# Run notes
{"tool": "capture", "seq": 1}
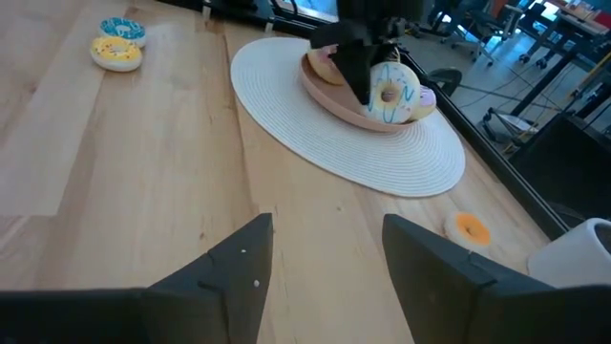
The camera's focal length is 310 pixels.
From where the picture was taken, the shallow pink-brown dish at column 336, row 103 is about 40 centimetres away.
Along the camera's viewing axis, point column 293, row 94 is 42 centimetres out.
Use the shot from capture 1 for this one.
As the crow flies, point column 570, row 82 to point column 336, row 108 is 343 centimetres.
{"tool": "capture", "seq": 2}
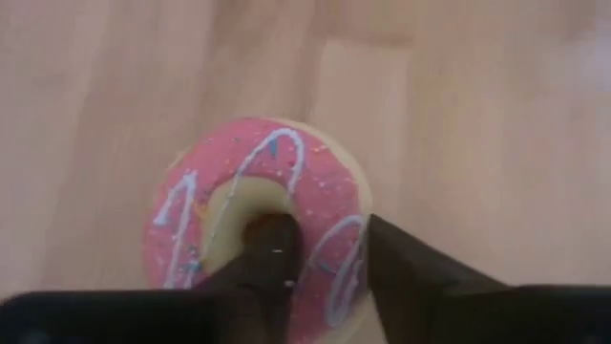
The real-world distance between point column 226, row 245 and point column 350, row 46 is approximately 10 centimetres.
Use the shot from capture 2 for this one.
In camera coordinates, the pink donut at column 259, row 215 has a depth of 10 centimetres.
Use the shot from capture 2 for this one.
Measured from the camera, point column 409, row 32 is 15 centimetres away.
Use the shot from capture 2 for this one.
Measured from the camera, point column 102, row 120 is 13 centimetres away.
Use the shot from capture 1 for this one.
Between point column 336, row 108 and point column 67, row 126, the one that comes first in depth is point column 67, row 126.
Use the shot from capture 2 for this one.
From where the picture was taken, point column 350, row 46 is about 14 centimetres away.
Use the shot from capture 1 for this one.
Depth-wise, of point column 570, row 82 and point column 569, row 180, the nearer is point column 569, row 180.
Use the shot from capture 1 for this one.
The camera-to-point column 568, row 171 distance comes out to 168 centimetres.
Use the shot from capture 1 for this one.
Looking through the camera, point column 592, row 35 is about 216 centimetres away.
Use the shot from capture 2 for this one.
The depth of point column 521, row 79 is 14 centimetres.
